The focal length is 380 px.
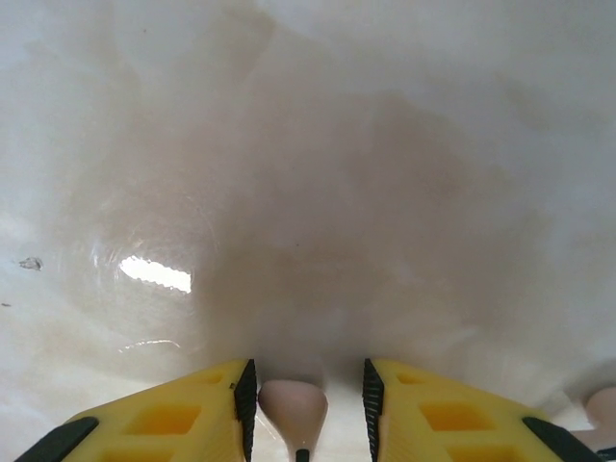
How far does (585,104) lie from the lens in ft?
0.236

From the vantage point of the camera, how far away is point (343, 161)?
0.077m

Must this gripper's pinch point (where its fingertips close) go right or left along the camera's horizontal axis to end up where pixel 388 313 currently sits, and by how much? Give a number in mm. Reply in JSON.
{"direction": "right", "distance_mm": 18}

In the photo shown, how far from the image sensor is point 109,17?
71mm

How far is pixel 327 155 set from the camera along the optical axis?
0.077 meters

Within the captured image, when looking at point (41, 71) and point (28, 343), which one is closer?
point (41, 71)

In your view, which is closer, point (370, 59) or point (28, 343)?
point (370, 59)

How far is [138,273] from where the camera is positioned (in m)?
0.087

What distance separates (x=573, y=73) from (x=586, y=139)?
1.3cm

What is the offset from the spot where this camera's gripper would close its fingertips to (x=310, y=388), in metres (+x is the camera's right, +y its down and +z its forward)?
(0.000, 0.002, -0.002)

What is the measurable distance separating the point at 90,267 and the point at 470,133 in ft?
0.289

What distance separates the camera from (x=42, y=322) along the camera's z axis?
0.093 m

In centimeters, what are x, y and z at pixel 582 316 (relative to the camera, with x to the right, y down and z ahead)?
(6.3, 1.8, 8.5)

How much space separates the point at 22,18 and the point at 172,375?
0.083 metres

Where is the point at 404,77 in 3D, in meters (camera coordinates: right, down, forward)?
(0.018, -0.030, 0.072)

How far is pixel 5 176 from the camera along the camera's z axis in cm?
8.2

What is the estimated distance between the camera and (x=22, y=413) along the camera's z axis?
102 mm

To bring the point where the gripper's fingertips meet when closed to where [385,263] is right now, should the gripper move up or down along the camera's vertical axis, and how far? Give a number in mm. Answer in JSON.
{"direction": "up", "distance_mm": 29}

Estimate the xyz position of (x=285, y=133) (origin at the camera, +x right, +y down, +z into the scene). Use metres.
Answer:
(-0.005, -0.020, 0.076)

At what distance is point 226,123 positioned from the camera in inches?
3.00

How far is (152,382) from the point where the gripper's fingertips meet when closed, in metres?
0.041

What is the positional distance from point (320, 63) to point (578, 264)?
69 mm

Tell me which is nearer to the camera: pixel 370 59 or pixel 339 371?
pixel 370 59

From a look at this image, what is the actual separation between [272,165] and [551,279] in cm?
6.6

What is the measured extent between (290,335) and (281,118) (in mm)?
49
